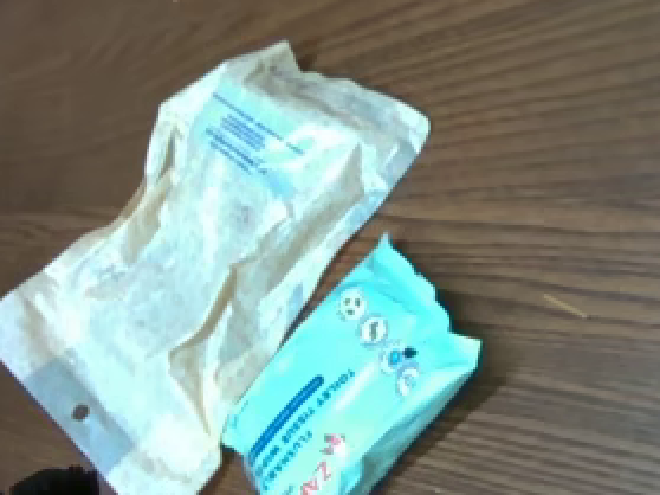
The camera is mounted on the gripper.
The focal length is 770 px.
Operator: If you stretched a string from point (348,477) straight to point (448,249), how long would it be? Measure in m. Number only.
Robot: 0.102
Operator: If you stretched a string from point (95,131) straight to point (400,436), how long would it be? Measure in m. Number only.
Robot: 0.338
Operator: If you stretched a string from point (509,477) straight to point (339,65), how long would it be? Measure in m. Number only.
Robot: 0.228
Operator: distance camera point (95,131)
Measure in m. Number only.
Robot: 0.538
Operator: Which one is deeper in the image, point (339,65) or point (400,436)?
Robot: point (339,65)
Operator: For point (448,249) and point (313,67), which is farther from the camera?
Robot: point (313,67)
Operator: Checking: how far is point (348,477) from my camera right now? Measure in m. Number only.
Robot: 0.292
